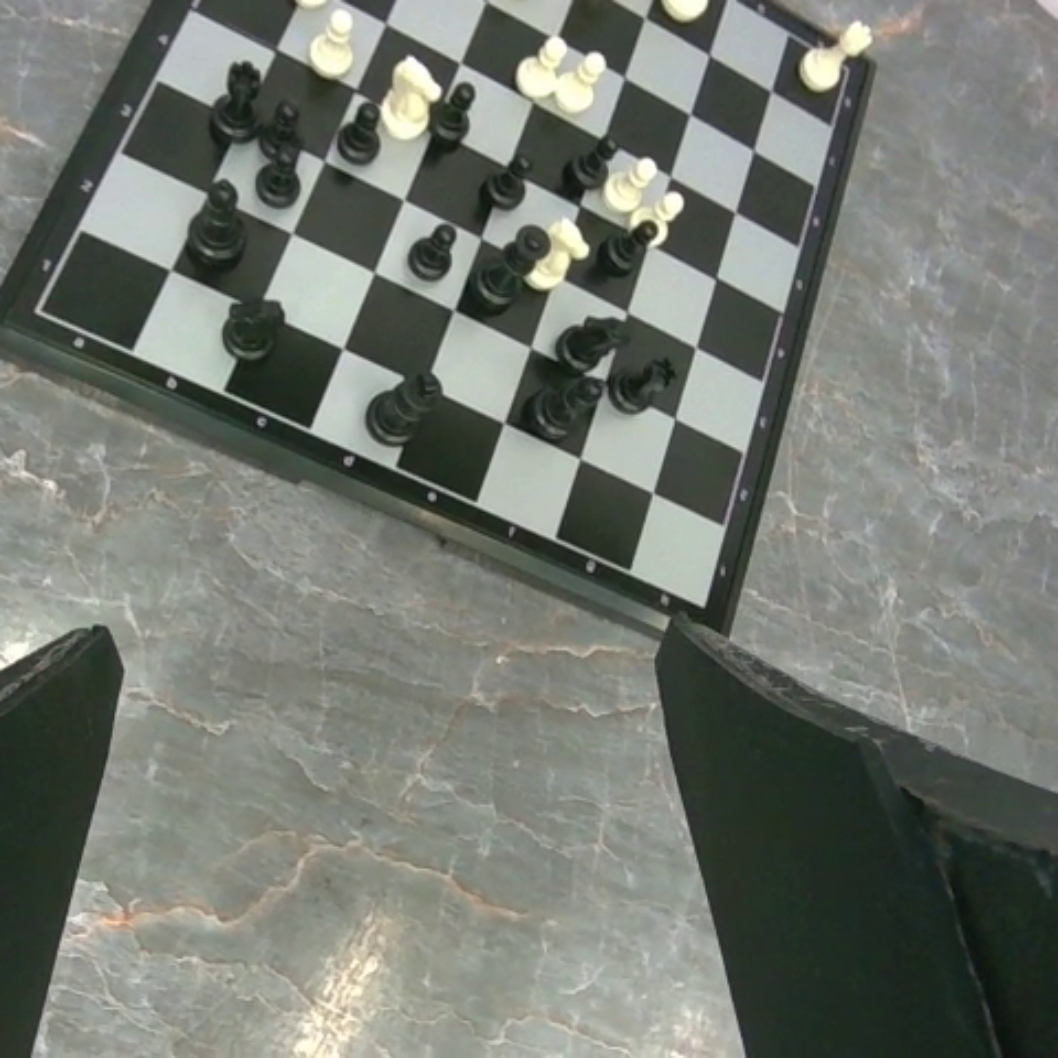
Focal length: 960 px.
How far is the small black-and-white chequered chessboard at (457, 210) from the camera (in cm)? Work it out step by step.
True span ≈ 27.9 cm
Endpoints: (120, 68), (798, 354)
Span in pixels = √((798 − 120)² + (354 − 68)²) = 736 px
Depth = focal length × true span ÷ span in pixels = 960 × 27.9 ÷ 736 = 36.4 cm
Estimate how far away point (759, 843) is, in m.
0.11
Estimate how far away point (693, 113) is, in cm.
39.0
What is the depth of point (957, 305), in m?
0.43
